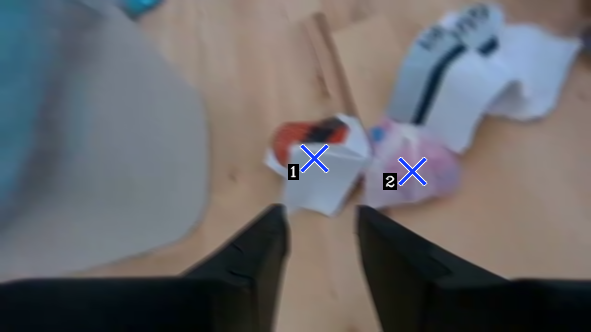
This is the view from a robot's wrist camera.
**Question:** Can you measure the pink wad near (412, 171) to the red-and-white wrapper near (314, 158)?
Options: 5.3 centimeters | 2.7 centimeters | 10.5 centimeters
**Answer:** 5.3 centimeters

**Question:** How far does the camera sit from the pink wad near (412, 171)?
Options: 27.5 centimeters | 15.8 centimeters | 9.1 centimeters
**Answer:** 15.8 centimeters

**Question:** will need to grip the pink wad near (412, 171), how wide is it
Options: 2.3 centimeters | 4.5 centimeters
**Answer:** 4.5 centimeters

